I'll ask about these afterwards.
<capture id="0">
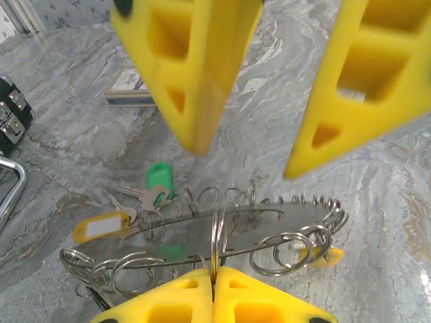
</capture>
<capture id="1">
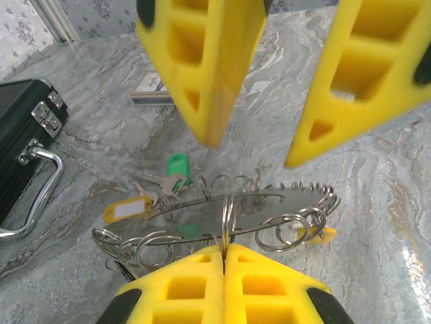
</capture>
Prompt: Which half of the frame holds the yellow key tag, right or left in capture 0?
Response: left

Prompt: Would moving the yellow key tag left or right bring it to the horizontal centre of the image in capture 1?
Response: right

